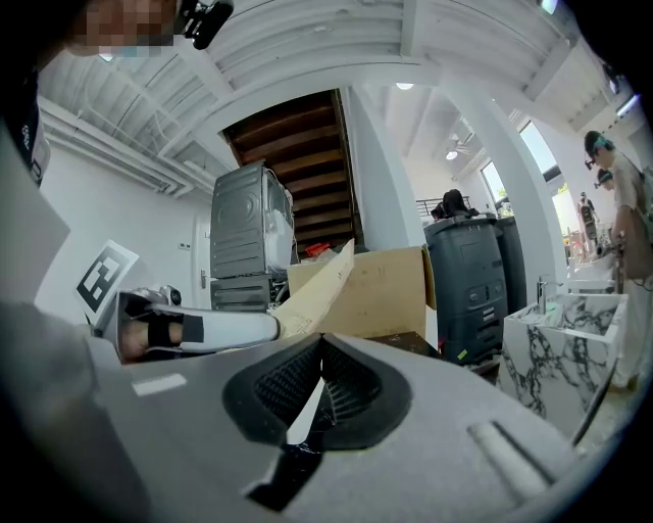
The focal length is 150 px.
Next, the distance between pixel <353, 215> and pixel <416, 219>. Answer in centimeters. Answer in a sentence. distance from pixel <353, 215> to pixel <416, 219> is roughly 147.0 cm
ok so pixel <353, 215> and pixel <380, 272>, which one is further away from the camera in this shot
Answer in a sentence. Comparing pixel <353, 215> with pixel <380, 272>, the object at greater depth is pixel <353, 215>.
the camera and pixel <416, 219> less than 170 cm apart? Yep.
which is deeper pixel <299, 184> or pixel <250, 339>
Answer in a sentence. As for pixel <299, 184> and pixel <250, 339>, the farther away is pixel <299, 184>.
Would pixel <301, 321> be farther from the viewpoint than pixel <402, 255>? Nope.
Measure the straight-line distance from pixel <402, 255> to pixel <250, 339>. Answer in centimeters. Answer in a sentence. Pixel <402, 255> and pixel <250, 339> are 51.8 cm apart.
